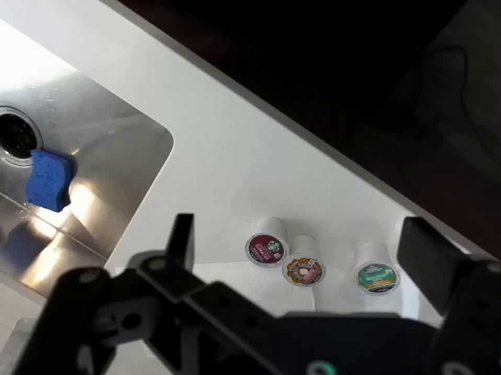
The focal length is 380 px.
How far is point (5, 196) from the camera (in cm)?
78.4
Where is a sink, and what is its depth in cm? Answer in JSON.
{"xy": [112, 129], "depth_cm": 65.6}
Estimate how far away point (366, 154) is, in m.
1.28
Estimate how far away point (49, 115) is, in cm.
67.1
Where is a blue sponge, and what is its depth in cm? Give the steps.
Location: (45, 183)
Edges: (29, 176), (70, 184)
Size in pixels = √((70 - 29)² + (184 - 176)²) = 42 px
True size ≈ 7.8 cm
Distance = focal length · true size / size in pixels = 380 · 7.8 / 42 = 70.6 cm
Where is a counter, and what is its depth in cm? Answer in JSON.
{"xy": [227, 172], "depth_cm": 45.1}
